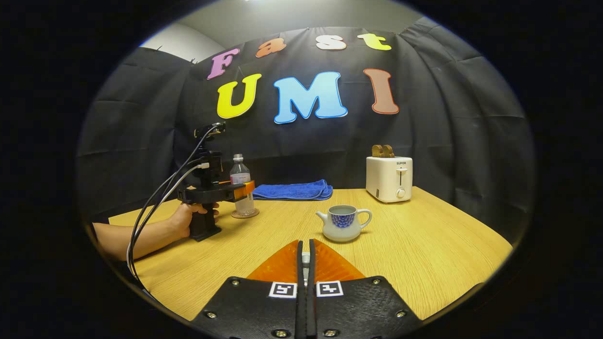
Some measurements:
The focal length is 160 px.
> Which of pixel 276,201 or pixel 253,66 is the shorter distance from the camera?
Pixel 276,201
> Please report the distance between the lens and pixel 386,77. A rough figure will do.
56 cm
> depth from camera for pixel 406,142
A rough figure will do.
59 cm
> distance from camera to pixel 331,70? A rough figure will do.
61 cm
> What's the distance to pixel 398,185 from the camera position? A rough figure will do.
40 cm
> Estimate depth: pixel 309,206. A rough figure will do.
48 cm
